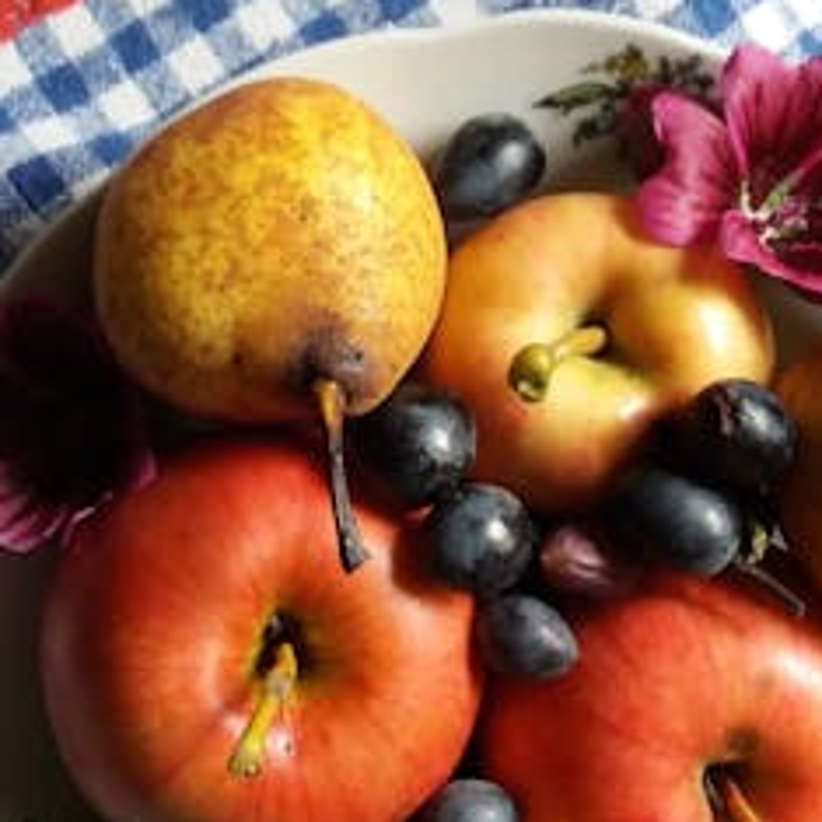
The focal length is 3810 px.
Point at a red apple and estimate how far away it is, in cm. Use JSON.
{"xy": [253, 666], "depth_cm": 67.5}
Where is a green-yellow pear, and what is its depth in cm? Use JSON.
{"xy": [271, 260], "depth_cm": 66.0}
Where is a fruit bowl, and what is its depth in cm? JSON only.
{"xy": [29, 788], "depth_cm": 71.1}
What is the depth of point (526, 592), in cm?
68.2
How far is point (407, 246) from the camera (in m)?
0.67
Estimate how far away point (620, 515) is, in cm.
67.3
